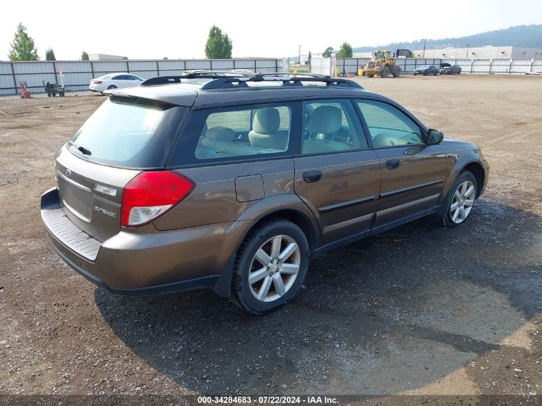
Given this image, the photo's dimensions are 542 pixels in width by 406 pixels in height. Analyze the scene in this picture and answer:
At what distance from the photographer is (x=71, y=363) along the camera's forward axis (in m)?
2.97

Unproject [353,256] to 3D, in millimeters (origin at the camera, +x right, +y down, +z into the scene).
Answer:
(861, 560, 4582)

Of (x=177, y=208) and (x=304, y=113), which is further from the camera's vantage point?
(x=304, y=113)

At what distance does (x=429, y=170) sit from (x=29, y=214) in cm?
501

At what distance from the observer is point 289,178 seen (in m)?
3.37

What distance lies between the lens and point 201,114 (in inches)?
122

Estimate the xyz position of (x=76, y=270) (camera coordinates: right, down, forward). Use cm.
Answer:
(-141, 49, 319)

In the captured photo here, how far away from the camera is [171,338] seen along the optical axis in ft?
10.6

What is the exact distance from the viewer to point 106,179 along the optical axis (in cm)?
294

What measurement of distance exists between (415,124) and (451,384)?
108 inches

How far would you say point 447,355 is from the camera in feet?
9.91

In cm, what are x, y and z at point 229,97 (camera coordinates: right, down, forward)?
(-31, -79, 328)

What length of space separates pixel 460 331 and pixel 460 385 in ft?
2.00

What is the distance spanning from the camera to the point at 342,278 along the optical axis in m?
4.11

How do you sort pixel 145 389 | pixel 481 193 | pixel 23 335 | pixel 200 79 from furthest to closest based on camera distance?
pixel 481 193, pixel 200 79, pixel 23 335, pixel 145 389

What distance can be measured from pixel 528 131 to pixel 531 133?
0.22 metres

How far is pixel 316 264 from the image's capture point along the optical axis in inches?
175

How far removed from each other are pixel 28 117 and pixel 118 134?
54.0ft

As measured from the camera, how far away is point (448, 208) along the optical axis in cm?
515

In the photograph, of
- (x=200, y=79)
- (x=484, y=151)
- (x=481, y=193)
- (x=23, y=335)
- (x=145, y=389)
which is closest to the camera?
(x=145, y=389)

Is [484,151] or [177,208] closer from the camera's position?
[177,208]

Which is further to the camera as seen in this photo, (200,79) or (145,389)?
(200,79)

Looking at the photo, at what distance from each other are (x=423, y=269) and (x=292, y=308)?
4.87 feet
